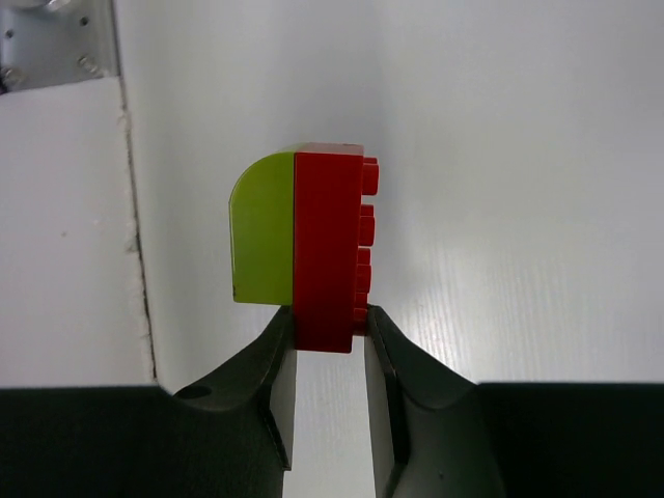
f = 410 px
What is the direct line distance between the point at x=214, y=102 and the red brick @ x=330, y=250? About 0.217 m
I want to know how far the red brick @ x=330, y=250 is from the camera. About 0.120 m
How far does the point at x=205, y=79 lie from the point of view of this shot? About 0.289 m
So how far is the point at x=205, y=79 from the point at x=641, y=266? About 0.320 m
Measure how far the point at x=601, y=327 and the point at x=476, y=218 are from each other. About 0.108 m
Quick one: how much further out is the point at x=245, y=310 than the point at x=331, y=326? About 0.165 m
